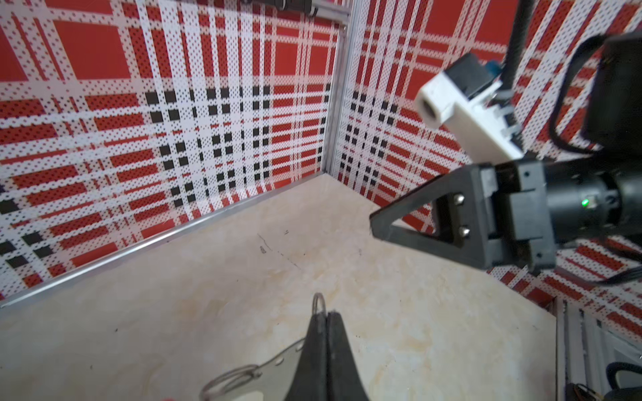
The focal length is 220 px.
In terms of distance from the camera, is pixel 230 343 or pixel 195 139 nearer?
pixel 230 343

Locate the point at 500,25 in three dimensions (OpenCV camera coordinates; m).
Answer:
(0.350, -0.325, 0.453)

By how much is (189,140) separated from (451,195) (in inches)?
21.10

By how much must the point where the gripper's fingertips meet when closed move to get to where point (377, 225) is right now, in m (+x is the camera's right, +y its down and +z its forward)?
(0.041, -0.031, 0.084)

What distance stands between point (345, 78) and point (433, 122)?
60.2cm

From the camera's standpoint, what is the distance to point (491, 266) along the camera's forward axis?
5.84 inches

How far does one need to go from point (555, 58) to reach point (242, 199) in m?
0.76

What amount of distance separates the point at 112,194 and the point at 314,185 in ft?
1.63

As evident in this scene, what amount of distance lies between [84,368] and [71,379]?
1.4 cm

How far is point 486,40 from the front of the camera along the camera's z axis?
474mm

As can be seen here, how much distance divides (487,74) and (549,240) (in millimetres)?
115

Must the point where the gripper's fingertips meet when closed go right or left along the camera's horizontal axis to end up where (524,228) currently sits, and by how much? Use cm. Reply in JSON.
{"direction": "right", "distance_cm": 11.9}

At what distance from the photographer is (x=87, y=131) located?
0.38 m

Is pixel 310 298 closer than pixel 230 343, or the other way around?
pixel 230 343

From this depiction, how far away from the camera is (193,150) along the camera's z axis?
522 mm

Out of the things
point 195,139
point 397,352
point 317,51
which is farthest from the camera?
point 317,51

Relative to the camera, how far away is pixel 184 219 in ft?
1.91

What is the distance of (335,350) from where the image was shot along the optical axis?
0.07 meters

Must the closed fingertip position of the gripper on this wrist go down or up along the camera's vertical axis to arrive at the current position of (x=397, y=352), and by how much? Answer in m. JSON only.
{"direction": "down", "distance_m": 0.201}

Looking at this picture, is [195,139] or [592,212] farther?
[195,139]

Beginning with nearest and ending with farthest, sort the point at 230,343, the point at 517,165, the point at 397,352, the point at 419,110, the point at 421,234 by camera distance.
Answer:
the point at 517,165
the point at 421,234
the point at 419,110
the point at 230,343
the point at 397,352

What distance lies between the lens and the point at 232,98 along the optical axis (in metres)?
0.53

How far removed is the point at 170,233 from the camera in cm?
53.8

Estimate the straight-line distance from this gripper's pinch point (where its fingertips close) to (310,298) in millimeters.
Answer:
381

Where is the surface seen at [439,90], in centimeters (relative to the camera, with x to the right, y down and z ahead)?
(8.7, -7.8, 17.4)

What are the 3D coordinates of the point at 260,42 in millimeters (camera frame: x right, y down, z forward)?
(-147, -327, 506)

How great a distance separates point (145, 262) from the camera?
45.7 cm
